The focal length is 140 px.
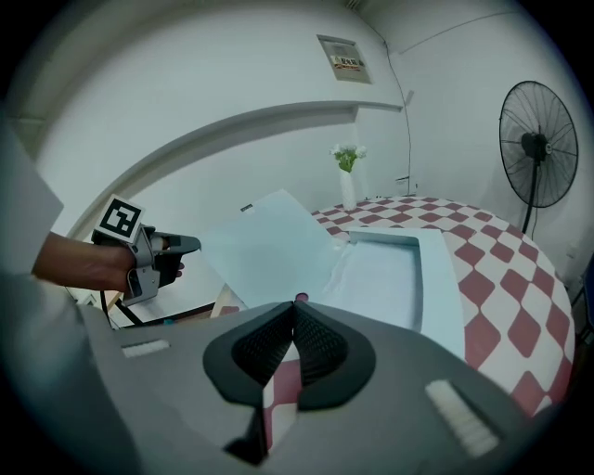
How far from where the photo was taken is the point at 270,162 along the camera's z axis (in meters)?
1.02

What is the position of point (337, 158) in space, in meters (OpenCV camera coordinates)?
(0.209, -0.361, 0.613)

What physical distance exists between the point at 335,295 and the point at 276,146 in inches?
43.65

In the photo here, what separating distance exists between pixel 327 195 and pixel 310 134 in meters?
0.55

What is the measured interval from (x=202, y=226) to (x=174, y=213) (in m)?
0.27

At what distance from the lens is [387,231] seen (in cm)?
30.9

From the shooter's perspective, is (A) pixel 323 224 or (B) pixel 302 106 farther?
(B) pixel 302 106

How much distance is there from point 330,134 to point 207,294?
1.84 metres

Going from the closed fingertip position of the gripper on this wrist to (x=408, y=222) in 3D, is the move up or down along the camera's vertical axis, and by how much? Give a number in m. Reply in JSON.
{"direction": "up", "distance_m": 0.092}

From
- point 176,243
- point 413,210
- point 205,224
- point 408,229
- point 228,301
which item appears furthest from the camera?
point 205,224

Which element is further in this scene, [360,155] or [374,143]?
[374,143]

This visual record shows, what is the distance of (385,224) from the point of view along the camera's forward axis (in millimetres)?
447

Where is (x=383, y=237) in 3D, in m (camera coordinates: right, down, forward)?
(0.221, 0.009, 0.312)

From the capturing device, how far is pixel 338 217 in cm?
62.2

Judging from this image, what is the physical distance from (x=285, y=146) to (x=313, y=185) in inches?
15.47

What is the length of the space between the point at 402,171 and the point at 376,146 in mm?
426

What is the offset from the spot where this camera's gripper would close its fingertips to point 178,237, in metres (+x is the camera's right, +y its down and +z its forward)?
(-0.202, -0.046, 0.107)

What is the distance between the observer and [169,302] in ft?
3.48

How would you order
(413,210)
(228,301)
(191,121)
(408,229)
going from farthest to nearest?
(191,121) > (413,210) > (228,301) > (408,229)

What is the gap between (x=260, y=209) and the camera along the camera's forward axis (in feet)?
1.27

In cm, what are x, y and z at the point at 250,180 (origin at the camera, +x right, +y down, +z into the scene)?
(-33.7, -41.0, 102.5)

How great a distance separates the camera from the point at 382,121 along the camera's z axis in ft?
3.31

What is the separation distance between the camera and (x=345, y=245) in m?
0.41

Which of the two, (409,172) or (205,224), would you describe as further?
(409,172)

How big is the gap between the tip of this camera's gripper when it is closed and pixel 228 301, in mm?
313

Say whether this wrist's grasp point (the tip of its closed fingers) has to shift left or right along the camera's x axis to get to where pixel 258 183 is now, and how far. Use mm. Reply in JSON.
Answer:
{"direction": "left", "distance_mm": 269}

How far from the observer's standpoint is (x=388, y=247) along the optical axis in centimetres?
29.9
